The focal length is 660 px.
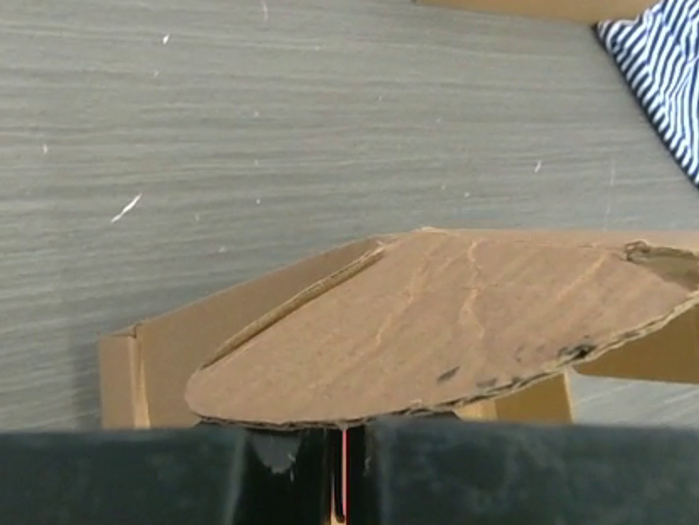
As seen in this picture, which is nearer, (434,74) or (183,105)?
(183,105)

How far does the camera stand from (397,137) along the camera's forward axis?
0.494 meters

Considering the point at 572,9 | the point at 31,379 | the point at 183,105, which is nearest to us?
the point at 31,379

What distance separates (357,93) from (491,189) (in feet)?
0.432

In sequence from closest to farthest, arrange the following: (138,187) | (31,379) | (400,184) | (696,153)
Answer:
(31,379) → (138,187) → (400,184) → (696,153)

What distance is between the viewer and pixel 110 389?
0.330 m

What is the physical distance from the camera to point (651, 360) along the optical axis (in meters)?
0.355

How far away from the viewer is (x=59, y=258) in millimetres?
358

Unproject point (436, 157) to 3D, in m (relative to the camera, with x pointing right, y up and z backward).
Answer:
(0.067, 0.081, -0.506)

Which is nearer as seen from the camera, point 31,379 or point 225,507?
point 225,507

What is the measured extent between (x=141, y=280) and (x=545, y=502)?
1.203 ft

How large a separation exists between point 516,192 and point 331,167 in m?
0.167

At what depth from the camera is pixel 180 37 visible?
0.431 metres

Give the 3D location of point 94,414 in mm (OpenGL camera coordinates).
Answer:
(-134, -80, -345)

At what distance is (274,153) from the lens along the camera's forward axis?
44.0 cm

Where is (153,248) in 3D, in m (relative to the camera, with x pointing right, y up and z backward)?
(-0.115, 0.009, -0.384)

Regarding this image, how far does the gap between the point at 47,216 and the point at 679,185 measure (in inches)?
22.37

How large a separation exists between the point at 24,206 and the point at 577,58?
506 mm

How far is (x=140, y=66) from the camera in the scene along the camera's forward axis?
41.2 cm

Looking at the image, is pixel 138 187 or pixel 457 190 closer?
pixel 138 187

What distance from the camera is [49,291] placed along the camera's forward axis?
1.153 ft

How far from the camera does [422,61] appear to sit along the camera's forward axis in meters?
0.528

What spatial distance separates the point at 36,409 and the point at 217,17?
0.279 metres
